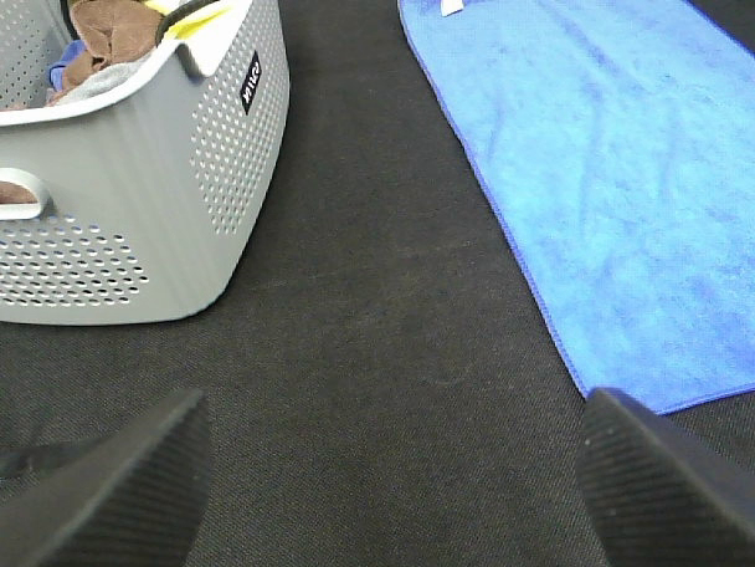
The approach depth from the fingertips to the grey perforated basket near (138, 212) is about 25.0 centimetres.
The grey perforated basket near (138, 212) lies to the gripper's left.
